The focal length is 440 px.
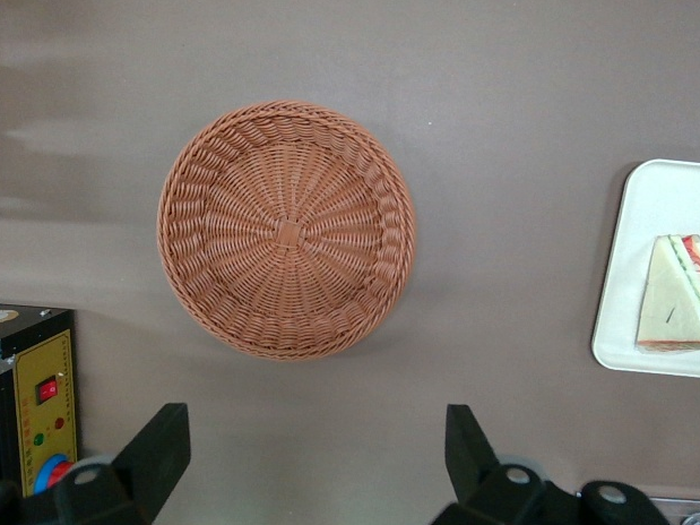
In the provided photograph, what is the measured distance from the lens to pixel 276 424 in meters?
0.59

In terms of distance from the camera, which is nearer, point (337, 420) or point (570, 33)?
point (570, 33)

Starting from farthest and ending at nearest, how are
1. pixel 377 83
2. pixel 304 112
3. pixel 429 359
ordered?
1. pixel 429 359
2. pixel 377 83
3. pixel 304 112

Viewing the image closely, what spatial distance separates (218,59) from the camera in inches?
20.41

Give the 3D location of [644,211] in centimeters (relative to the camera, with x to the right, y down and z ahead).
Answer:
(35.6, -6.2, 52.6)

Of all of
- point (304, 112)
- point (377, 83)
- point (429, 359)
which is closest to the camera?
point (304, 112)

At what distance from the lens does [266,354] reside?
524 mm

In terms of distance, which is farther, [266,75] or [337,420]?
[337,420]

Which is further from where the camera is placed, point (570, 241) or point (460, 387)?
point (460, 387)

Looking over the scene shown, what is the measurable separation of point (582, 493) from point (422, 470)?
21.87 inches

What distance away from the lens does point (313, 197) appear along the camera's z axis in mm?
528

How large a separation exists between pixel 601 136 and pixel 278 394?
0.52m

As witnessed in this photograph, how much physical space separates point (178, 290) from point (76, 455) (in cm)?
30.1

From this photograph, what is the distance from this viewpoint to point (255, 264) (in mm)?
546

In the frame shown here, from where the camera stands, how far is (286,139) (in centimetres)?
51.5

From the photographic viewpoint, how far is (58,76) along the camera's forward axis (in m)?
0.53

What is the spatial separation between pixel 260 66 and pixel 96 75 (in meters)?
0.20

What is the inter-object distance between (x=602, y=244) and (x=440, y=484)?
0.39 meters

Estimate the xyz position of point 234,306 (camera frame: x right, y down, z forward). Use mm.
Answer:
(-145, 55, 551)

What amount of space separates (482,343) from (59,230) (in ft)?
1.84

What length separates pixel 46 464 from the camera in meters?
0.54

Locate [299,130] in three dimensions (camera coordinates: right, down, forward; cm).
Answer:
(-5.8, -14.9, 50.1)

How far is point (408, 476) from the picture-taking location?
23.69 inches
